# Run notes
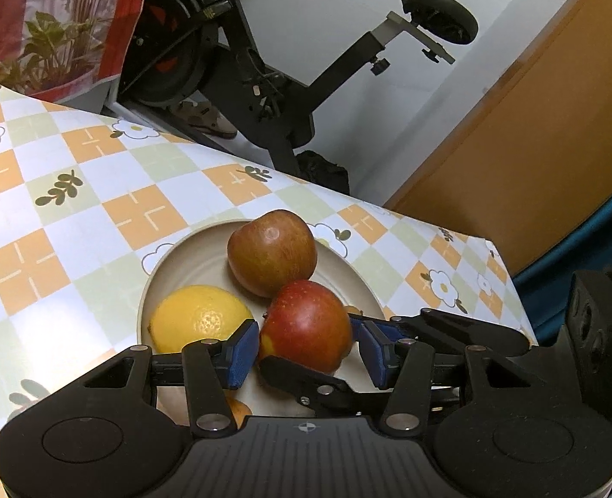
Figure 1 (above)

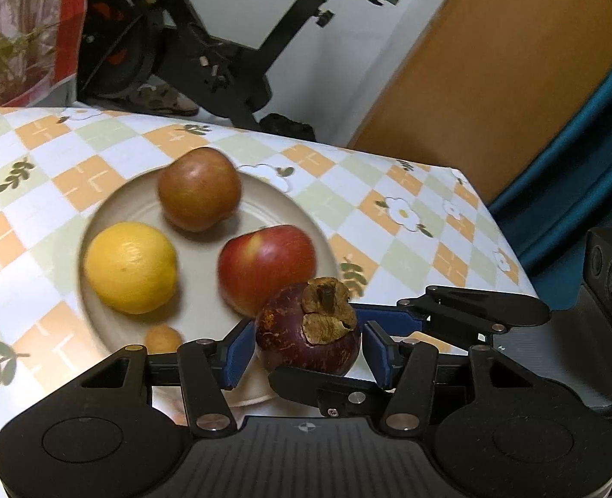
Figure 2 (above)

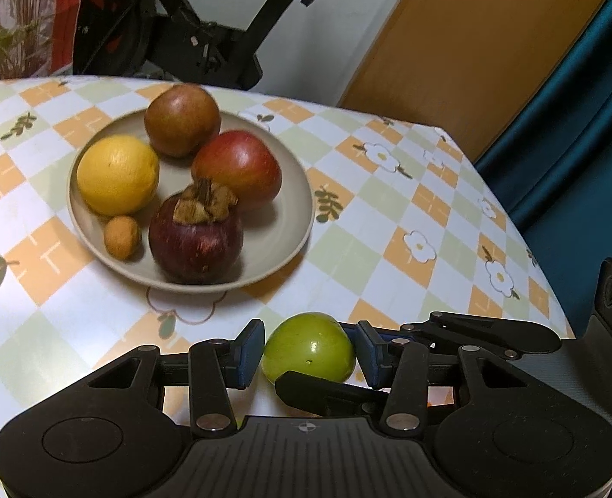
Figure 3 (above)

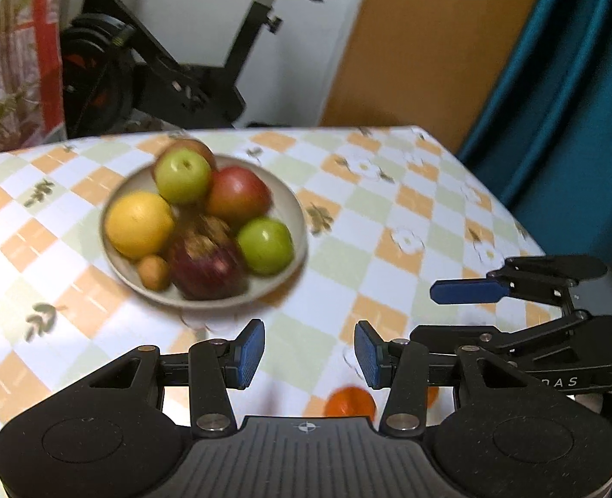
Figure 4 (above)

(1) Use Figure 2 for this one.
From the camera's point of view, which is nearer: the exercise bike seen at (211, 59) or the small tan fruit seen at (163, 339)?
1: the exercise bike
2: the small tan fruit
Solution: 2
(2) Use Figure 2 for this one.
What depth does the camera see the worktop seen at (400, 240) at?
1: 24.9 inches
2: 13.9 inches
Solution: 2
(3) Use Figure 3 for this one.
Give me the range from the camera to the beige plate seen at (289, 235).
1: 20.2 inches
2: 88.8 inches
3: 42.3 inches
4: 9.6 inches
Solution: 4
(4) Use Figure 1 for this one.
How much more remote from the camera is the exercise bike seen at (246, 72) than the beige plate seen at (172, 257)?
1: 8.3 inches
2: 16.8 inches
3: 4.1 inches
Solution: 2
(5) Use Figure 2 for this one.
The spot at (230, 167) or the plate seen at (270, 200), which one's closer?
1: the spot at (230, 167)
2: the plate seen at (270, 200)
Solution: 1
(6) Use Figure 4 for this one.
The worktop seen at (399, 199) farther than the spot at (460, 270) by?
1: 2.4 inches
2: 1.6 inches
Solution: 1
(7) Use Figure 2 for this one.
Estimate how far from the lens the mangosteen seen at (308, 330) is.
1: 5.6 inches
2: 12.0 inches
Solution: 1
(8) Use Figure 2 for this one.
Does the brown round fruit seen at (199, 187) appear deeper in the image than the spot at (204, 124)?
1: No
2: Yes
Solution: 1
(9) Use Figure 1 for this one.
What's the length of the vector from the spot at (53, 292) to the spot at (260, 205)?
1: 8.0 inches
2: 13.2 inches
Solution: 1
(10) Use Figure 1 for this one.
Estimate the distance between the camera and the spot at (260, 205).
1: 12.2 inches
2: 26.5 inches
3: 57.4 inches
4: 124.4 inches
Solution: 1
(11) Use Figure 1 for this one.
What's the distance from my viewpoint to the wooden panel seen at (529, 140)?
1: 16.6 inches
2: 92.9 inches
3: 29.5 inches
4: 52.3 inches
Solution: 1
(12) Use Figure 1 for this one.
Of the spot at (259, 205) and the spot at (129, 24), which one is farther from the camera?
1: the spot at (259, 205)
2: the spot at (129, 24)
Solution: 2
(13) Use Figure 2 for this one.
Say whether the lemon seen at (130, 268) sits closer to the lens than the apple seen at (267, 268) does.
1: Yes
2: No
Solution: 1
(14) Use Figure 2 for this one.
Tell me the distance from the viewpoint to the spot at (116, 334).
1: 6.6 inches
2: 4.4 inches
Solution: 1
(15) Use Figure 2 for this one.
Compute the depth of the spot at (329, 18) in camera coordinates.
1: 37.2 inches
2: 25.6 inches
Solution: 2
